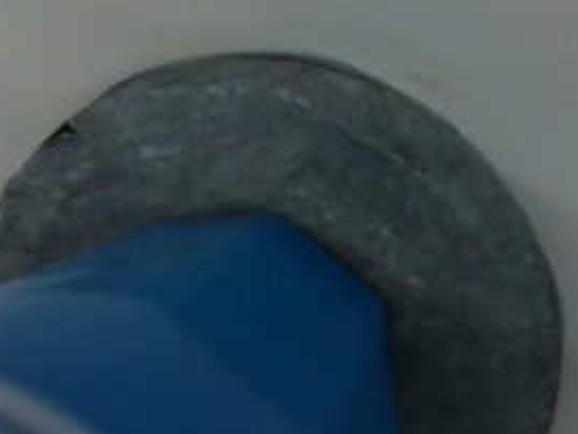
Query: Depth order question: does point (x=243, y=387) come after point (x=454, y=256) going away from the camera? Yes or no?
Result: no
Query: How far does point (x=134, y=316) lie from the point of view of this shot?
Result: roughly 109 mm
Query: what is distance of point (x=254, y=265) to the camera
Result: roughly 119 mm
